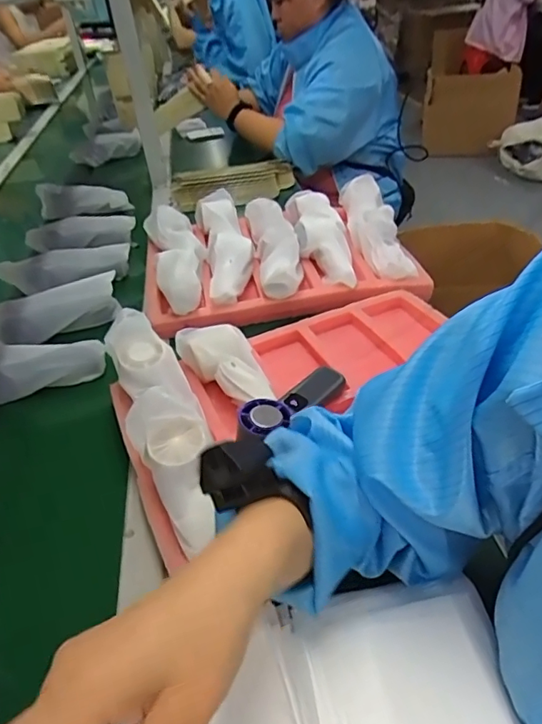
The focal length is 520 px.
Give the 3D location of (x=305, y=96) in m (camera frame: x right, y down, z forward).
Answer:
(0.084, -0.618, 1.267)

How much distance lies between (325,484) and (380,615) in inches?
4.71

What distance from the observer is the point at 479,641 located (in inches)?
13.58

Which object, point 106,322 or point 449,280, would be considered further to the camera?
point 449,280

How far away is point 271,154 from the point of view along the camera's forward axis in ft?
4.334

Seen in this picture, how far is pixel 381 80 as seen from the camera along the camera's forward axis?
1302mm

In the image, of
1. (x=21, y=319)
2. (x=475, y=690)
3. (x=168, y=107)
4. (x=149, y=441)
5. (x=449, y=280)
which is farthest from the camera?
(x=449, y=280)

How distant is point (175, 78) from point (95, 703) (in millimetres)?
2182

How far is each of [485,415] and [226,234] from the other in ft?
2.095

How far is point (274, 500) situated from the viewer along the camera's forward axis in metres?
0.318

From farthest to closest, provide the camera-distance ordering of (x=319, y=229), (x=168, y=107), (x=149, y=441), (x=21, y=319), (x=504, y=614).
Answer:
(x=168, y=107) > (x=319, y=229) > (x=21, y=319) > (x=149, y=441) > (x=504, y=614)

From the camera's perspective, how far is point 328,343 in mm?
715

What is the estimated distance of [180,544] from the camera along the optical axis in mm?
431

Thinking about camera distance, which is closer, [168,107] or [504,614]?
[504,614]

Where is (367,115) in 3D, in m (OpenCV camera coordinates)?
(0.237, -0.596, 1.307)

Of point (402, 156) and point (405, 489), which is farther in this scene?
point (402, 156)

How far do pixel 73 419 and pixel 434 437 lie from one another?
0.533 m

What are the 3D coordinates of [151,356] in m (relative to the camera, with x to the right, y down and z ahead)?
(-0.132, -0.005, 0.591)

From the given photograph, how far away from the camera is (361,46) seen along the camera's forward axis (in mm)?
1258

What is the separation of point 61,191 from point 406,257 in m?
0.702

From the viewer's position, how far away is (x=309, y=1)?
1.239m

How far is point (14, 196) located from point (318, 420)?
1346mm

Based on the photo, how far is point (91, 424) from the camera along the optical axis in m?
0.694
